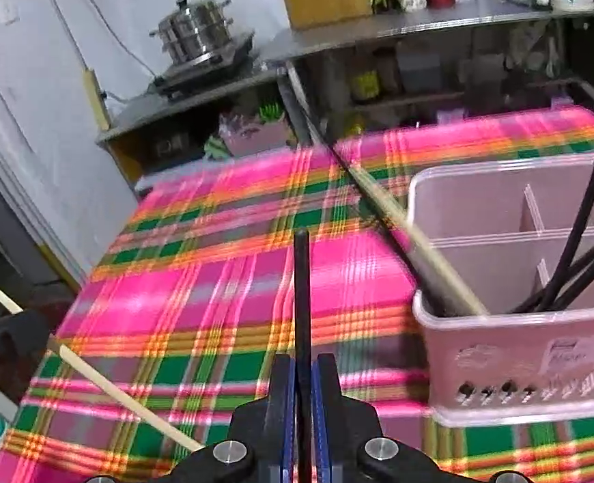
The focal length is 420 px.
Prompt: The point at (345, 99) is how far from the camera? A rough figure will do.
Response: 155 centimeters.

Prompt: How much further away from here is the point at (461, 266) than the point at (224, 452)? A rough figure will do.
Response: 15 centimeters.

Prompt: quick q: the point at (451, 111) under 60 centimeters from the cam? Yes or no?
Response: No.

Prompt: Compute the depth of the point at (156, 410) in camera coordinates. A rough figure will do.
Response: 35 centimeters.

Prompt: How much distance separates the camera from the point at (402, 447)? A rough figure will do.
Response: 8 centimeters.

